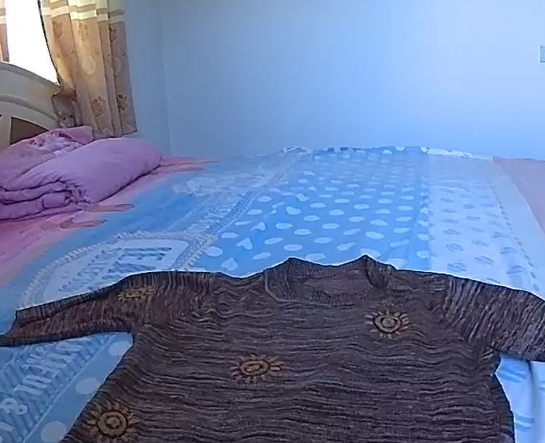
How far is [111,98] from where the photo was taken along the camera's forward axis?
6.557 ft

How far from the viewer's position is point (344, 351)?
466mm

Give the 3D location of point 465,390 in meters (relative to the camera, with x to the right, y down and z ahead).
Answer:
(0.170, 0.146, 0.385)

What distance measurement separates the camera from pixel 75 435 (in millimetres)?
385

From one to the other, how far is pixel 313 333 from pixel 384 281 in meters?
0.131

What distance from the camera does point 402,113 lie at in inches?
93.46

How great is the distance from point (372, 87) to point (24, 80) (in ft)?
5.297

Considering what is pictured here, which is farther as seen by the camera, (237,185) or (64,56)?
(64,56)

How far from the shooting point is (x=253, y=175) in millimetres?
1354

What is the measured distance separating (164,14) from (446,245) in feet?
7.789

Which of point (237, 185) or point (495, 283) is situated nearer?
point (495, 283)

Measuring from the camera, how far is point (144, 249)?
855 mm

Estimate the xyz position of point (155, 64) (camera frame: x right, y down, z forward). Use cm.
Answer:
(-65.8, -89.3, 255.3)

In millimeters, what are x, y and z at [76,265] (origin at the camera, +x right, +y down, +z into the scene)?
(-356, 61, 830)

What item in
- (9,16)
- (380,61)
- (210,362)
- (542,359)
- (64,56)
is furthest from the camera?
(380,61)

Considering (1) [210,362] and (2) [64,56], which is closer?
(1) [210,362]

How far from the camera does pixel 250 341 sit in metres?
0.524

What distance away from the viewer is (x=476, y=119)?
7.466ft

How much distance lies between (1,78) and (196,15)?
1.346m

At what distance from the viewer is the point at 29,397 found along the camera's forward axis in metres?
0.459

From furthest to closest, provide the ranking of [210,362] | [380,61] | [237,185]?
[380,61], [237,185], [210,362]

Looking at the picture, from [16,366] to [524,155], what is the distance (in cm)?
239.6

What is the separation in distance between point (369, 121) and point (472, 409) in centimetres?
220.3
